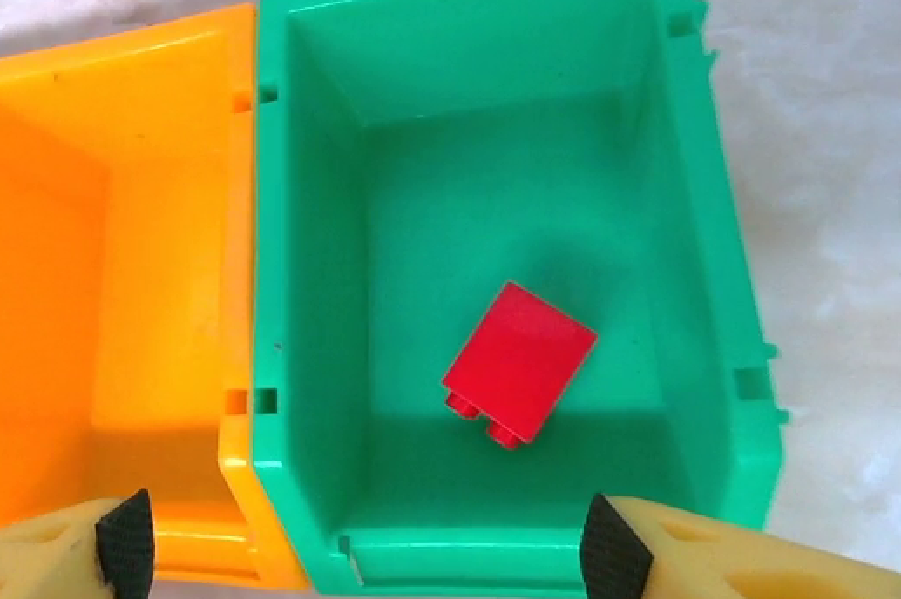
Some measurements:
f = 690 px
<question>What's the spacing between the jaw tips and the single red brick?</question>
<answer>12.3 cm.</answer>
<question>Is the green bin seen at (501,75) located at the right of the gripper, in this picture?</question>
<answer>Yes.</answer>
<question>Along the viewing direction, how far away is the green bin?</question>
<answer>23.9 cm.</answer>
